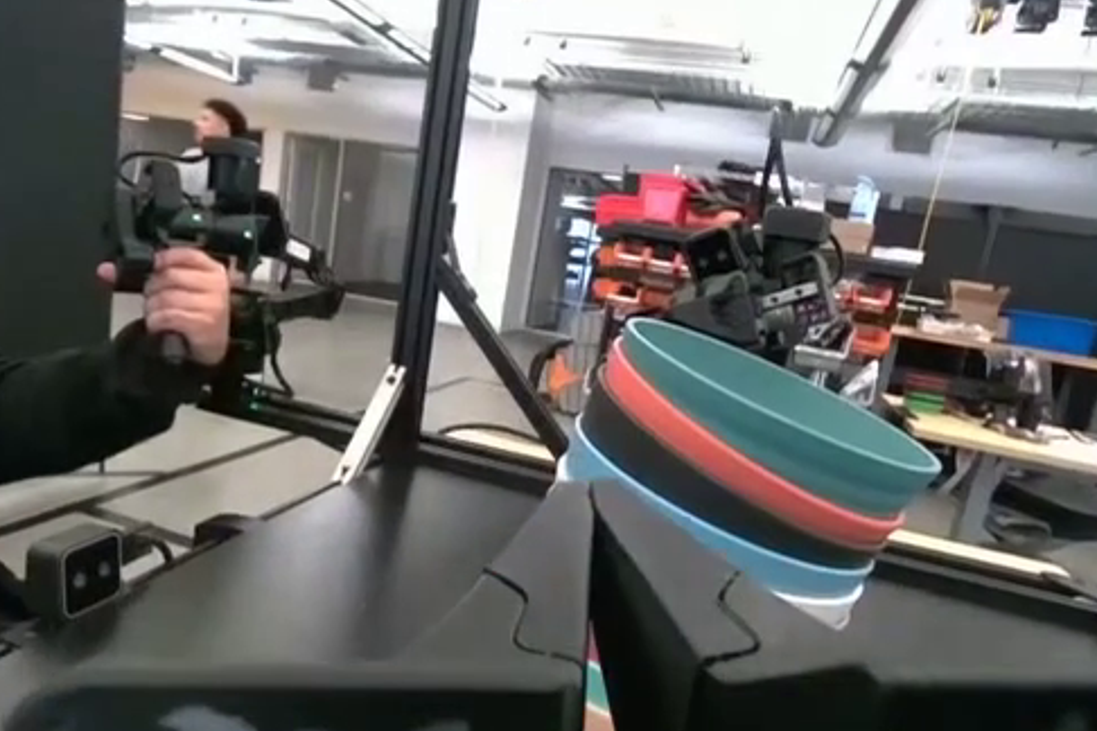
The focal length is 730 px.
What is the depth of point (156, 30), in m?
4.39
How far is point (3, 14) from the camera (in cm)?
182.9
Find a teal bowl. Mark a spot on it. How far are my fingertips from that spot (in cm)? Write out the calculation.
Where the fingertips would meet: at (581, 507), depth ≈ 10.9 cm
Teal bowl: at (834, 450), depth ≈ 26.6 cm
Ahead = object depth − fingertip depth = 26.6 − 10.9 = 15.7 cm
Right of the fingertips ≈ 10.7 cm
Down from the fingertips ≈ 0.6 cm
Distance = √(ahead² + right² + down²) = √(15.7² + 10.7² + 0.6²) = 19.0 cm
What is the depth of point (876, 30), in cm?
353.8
